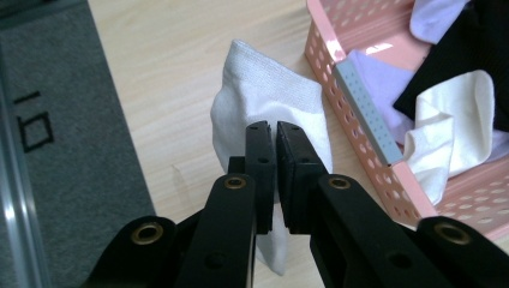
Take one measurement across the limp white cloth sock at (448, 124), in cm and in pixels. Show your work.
Actual span ≈ 7.9 cm
Edges: (421, 93), (481, 162)
Span in the image = √((481 − 421)² + (162 − 93)²) = 91 px
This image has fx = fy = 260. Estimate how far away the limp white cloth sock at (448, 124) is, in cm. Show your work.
Depth = focal length × actual span / span in the image = 260 × 7.9 / 91 = 22.6 cm
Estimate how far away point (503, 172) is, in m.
0.242
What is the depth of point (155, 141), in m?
0.263
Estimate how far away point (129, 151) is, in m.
0.911
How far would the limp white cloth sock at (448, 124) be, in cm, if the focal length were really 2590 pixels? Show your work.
Depth = focal length × actual span / span in the image = 2590 × 7.9 / 91 = 224.8 cm
